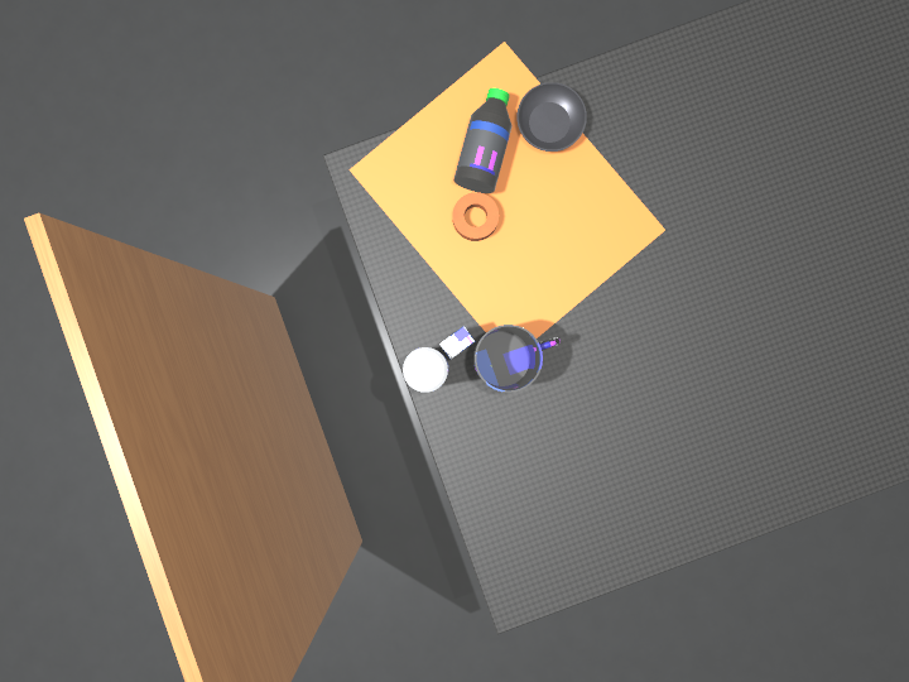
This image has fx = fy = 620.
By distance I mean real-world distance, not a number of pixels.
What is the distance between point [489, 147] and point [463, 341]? ~260 mm
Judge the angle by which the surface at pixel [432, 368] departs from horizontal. ~0 deg
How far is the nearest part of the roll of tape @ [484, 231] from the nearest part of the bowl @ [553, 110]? ~91 mm
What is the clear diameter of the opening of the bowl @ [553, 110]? ~91 mm
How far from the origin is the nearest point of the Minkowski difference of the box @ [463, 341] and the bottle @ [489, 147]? ~191 mm
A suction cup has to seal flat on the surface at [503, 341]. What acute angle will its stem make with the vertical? ~0 deg
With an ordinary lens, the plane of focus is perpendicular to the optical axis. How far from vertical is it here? ~88 deg
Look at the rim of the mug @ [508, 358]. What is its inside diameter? ~78 mm
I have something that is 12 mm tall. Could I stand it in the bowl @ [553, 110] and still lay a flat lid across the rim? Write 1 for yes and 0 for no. 1
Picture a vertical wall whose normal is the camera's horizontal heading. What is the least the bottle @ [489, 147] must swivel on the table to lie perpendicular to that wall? ~15 deg
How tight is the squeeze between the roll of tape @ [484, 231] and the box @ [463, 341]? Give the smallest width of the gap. ~124 mm
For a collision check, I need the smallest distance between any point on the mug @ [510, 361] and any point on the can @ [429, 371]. ~33 mm
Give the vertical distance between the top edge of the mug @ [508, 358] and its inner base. ~98 mm
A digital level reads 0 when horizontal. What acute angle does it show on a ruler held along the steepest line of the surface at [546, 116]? ~0 deg
